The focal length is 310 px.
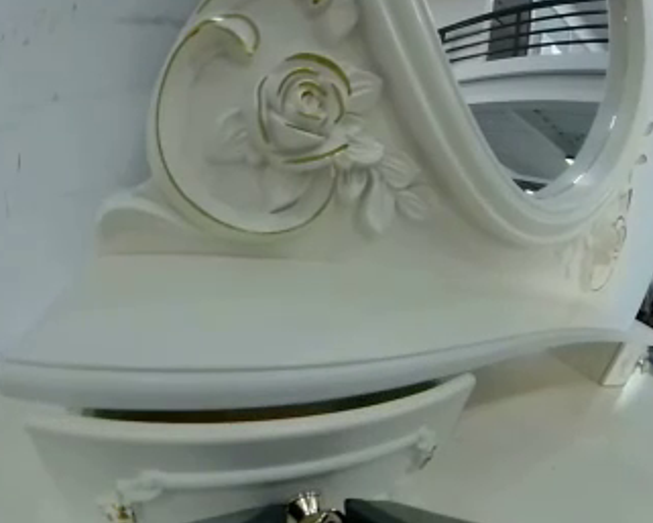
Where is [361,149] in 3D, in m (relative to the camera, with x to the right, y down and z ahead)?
(0.024, -0.079, 0.224)

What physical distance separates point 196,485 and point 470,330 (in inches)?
5.72

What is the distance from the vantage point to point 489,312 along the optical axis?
0.201 m

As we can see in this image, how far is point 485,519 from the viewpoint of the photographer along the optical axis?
0.415 feet

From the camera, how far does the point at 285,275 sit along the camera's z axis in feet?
0.604

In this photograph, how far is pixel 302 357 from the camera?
0.091 m

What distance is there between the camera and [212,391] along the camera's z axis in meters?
0.075

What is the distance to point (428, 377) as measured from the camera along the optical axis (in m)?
0.113

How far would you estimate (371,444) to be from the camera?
9.9cm

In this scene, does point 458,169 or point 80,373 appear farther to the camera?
point 458,169

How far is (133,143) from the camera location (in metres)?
0.185

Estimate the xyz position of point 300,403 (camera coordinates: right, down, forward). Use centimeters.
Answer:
(-0.8, 4.4, 8.8)

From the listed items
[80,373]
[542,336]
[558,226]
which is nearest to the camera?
[80,373]

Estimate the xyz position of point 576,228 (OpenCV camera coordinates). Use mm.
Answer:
(328, -63, 365)

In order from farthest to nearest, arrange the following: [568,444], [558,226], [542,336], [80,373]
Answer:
[558,226]
[568,444]
[542,336]
[80,373]

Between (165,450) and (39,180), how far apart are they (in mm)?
227

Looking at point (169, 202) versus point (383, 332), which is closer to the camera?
point (383, 332)

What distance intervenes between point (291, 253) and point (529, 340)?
165 millimetres

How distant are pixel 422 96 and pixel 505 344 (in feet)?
0.584

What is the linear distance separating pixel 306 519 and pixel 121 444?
0.071m

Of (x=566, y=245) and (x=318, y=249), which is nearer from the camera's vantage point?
(x=318, y=249)

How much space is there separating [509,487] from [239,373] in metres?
0.206

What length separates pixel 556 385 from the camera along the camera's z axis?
0.320 metres
